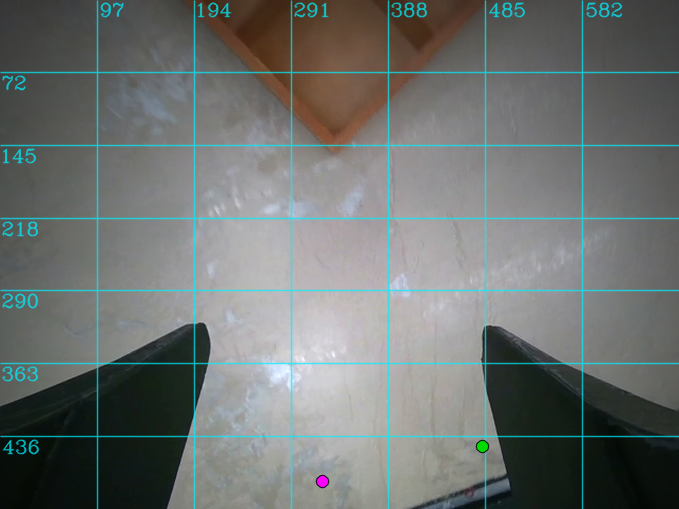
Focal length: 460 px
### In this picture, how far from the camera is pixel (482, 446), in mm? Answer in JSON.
{"answer_mm": 358}

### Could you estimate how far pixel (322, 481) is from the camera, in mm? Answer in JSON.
{"answer_mm": 361}

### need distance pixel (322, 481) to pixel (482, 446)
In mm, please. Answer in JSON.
{"answer_mm": 130}

